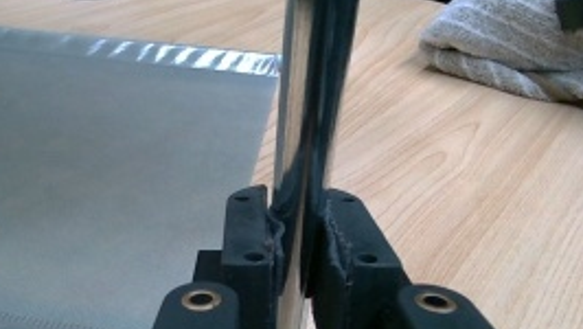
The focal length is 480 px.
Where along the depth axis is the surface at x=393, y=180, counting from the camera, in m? Its depth is about 0.254 m.
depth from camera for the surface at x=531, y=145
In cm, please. Somewhere near 29.9 cm.
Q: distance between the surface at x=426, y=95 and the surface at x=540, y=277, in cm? About 16.6 cm, straight-line.
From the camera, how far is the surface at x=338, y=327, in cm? Roughly 7.7 cm from the viewpoint.
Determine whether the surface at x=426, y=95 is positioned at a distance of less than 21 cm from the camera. No
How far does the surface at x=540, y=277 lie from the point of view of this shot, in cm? 20.7 cm.
